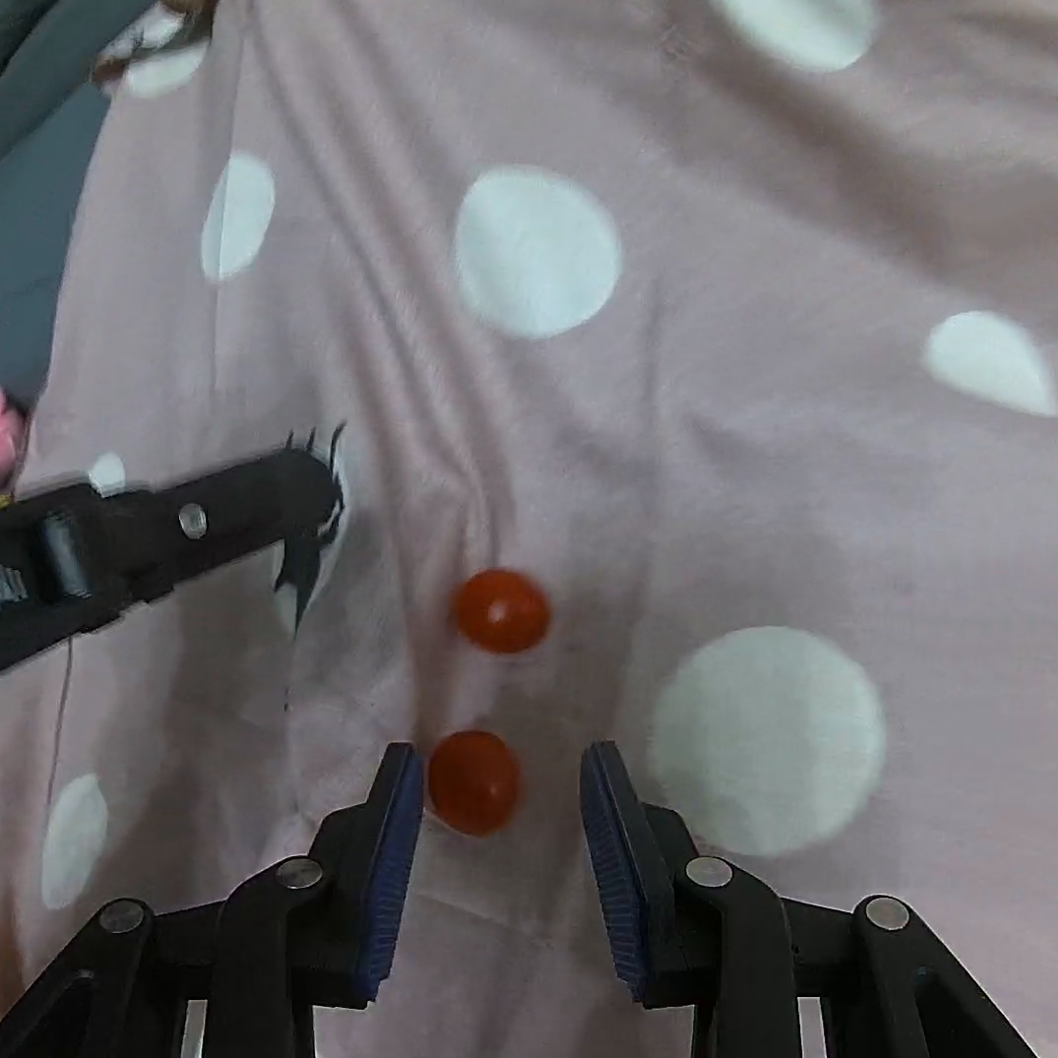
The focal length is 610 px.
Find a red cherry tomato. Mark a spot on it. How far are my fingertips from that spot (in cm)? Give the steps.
Where the fingertips would meet: at (507, 770), depth ≈ 12.9 cm
Red cherry tomato: at (474, 774), depth ≈ 16.0 cm
Forward = object depth - fingertip depth = 16.0 - 12.9 = 3.1 cm
Right of the fingertips ≈ -0.9 cm
Down from the fingertips ≈ 1.0 cm
Distance = √(forward² + right² + down²) = √(3.1² + (-0.9)² + 1.0²) = 3.4 cm
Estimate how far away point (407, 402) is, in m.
0.205
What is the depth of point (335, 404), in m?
0.197
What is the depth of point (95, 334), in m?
0.286
